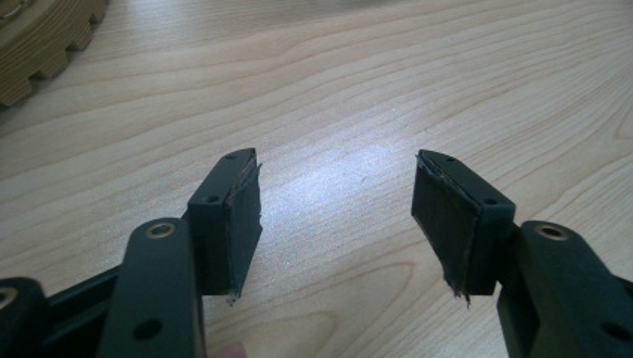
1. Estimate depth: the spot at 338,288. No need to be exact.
~12 centimetres
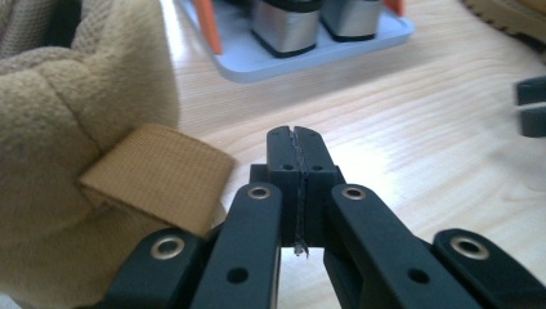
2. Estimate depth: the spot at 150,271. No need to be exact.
~5 centimetres
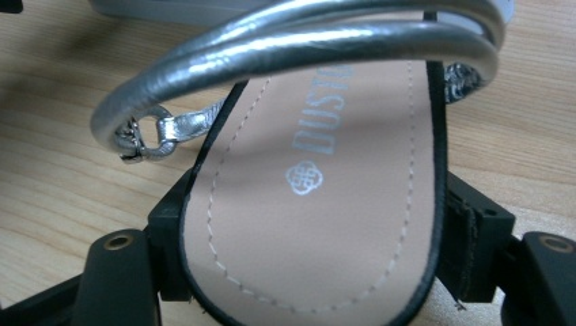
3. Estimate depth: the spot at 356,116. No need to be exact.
~6 centimetres
